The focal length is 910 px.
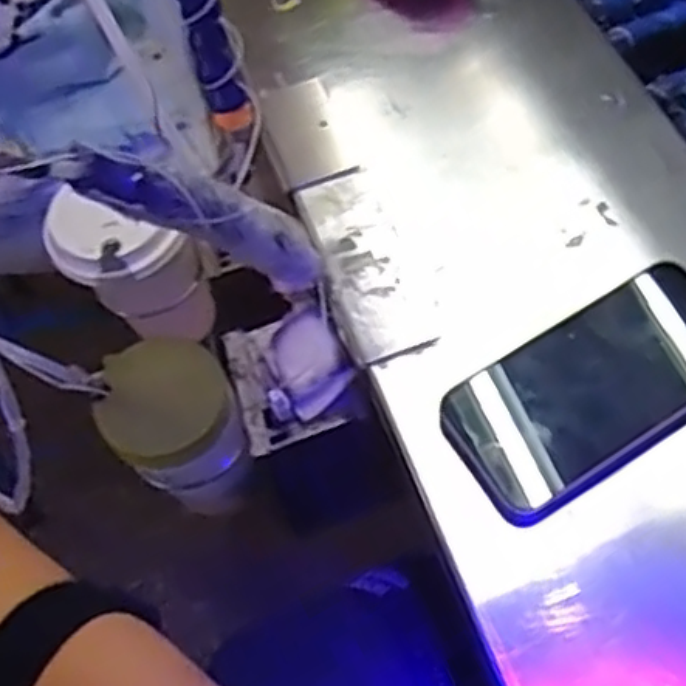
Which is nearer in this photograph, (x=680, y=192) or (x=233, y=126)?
(x=680, y=192)

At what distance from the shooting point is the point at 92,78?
78.4 centimetres

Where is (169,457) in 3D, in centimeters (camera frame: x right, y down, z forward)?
(-9.7, 6.4, 53.5)

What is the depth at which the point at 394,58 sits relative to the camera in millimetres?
623

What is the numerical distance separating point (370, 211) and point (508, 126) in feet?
0.36

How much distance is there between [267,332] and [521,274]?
0.17 meters

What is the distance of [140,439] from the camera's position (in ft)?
1.75

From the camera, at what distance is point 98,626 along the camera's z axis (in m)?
0.28

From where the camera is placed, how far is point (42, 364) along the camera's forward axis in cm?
52.4

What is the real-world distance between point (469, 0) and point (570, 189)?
0.19 metres

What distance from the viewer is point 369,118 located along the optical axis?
590 millimetres

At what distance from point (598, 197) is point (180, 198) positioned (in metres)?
0.25

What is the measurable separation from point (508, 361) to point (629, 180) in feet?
0.52

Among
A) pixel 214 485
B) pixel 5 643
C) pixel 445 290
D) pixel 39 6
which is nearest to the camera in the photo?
pixel 5 643

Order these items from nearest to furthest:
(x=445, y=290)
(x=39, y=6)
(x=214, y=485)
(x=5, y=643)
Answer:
(x=5, y=643), (x=445, y=290), (x=214, y=485), (x=39, y=6)

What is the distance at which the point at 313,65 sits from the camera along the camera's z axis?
0.63 metres

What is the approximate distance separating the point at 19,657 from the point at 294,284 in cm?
27.9

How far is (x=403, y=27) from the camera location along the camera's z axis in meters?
0.64

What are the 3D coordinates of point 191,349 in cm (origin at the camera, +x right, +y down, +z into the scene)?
(-8.9, 0.3, 55.3)

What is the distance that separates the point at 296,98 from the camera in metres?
0.61

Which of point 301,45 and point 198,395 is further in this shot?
point 301,45

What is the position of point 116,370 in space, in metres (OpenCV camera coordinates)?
(-0.130, 0.015, 0.546)
